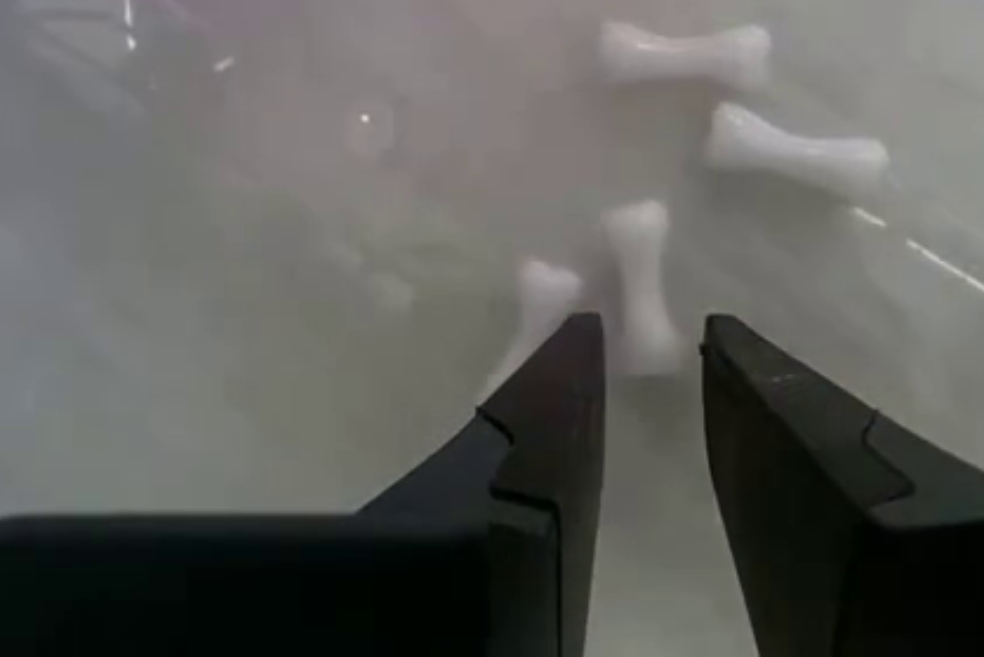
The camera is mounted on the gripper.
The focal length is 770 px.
The side of the gripper that the small white bone at x=832, y=163 is on is the right.
The axial distance from the jaws to the small white bone at x=832, y=163 is 0.013m.
Seen from the wrist camera, the small white bone at x=832, y=163 sits off the gripper axis vertically, at 0.025m up.
